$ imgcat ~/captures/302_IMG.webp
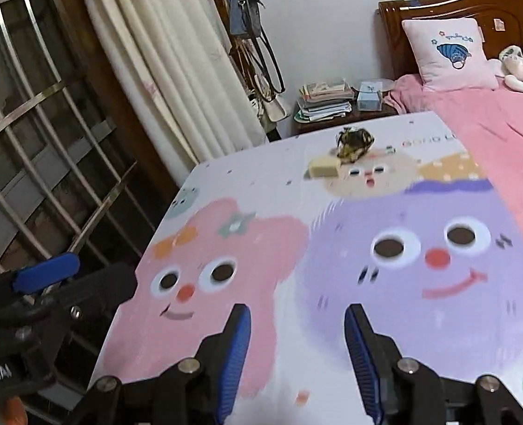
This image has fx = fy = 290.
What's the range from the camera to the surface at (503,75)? Roughly 85.7 centimetres
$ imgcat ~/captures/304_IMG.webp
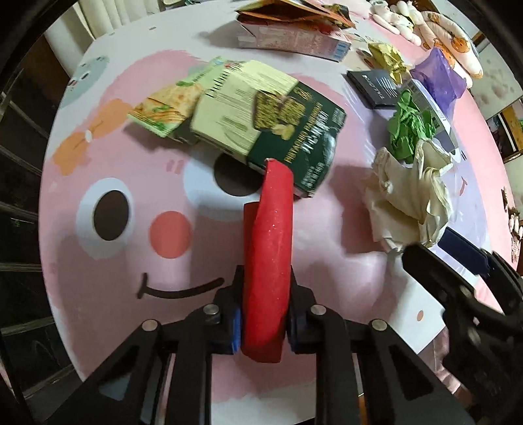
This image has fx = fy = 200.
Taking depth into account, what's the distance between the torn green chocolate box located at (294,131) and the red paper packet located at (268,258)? Roughly 8.0 centimetres
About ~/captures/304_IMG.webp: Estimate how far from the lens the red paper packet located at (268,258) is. Roughly 8.2 centimetres
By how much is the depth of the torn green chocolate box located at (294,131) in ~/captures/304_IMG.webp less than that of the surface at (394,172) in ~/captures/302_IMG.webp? 33.7 centimetres
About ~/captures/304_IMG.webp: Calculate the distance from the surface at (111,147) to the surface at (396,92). Roughly 33.6 centimetres
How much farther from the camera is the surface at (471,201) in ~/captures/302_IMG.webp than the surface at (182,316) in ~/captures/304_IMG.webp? 20.9 centimetres
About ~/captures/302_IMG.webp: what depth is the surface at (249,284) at Roughly 39.1 centimetres
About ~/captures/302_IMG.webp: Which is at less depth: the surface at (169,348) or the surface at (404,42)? The surface at (169,348)
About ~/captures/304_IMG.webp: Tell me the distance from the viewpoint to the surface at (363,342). Roughly 6.3 centimetres
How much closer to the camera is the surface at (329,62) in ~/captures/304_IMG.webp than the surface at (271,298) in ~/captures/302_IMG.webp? 16.8 centimetres
